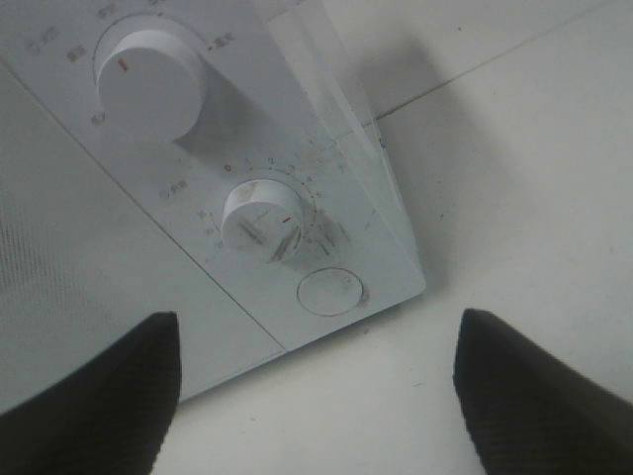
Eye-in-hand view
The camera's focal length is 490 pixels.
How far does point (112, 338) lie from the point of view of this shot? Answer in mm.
Roughly 278 millimetres from the viewpoint.

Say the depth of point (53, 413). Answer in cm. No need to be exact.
Looks like 7 centimetres.

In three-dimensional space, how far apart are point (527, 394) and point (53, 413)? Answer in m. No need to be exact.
My estimate is 0.08 metres.

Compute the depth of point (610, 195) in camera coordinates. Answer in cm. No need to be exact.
Roughly 28 centimetres from the viewpoint.

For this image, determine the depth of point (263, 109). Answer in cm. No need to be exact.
Roughly 20 centimetres.

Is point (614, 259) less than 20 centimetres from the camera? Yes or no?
No

